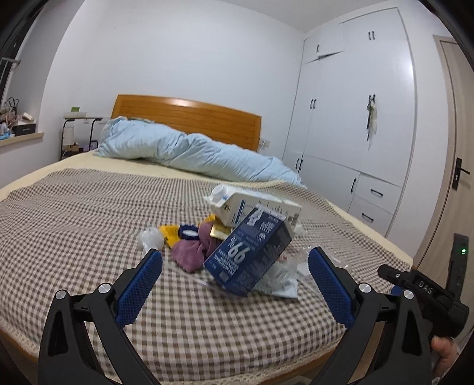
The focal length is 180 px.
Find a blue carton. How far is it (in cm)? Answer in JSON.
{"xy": [254, 246], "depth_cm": 24.4}
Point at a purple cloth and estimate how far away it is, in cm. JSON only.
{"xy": [188, 254], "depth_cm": 30.1}
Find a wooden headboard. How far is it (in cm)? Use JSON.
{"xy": [229, 126], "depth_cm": 203.5}
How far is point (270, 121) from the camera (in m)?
2.218
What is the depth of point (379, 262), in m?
0.431
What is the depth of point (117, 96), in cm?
153.9
